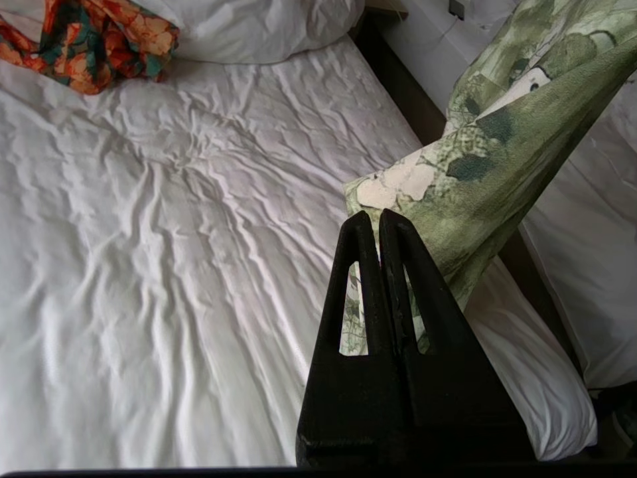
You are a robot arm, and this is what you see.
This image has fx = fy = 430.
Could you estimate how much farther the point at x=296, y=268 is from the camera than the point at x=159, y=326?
5.4 inches
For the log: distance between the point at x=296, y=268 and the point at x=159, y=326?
9.6 inches
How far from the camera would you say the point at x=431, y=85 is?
69.9 inches
